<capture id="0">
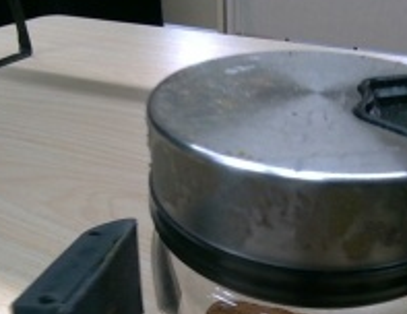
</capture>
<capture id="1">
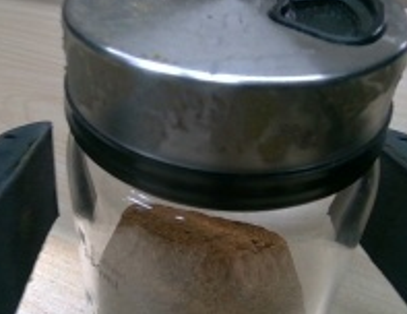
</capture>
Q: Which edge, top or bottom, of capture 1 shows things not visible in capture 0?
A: Bottom
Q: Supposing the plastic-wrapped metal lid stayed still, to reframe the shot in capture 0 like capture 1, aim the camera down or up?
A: Down
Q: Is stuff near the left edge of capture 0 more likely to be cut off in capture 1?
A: Yes
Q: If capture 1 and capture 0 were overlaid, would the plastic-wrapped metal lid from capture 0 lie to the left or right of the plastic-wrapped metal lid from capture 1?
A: Right
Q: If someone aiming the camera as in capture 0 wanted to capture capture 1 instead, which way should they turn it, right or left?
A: Right
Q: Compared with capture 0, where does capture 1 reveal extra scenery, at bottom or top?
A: Bottom
